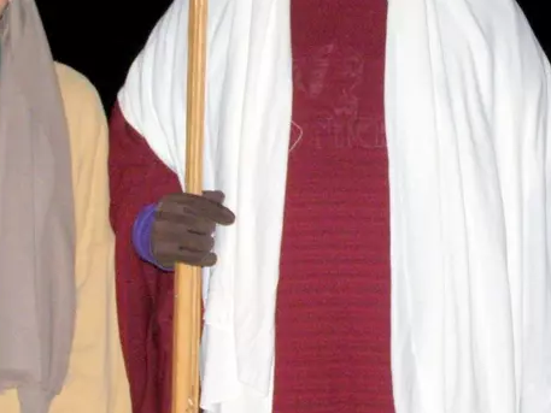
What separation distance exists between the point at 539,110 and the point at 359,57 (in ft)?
1.48

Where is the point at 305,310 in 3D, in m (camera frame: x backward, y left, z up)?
(-3.56, -0.07, -0.25)

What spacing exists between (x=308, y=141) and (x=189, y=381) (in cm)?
63

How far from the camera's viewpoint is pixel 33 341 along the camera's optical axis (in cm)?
340

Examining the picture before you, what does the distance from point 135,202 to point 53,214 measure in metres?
0.22

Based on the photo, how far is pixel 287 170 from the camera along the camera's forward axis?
3547 millimetres

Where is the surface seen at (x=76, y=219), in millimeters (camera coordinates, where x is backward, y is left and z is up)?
(-3549, 468, -30)

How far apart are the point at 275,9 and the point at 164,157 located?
465mm

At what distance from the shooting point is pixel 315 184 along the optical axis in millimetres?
3557

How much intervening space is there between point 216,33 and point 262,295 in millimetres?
658

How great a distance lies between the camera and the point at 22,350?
11.2ft

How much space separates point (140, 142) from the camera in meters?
3.67

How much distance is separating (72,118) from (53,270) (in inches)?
14.4

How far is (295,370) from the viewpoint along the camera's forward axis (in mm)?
3558

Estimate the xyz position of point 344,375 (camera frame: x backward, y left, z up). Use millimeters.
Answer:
(-3570, -164, -402)

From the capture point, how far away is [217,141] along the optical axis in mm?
3551

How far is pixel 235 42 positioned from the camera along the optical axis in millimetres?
3511

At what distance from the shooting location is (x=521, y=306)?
3.50 metres
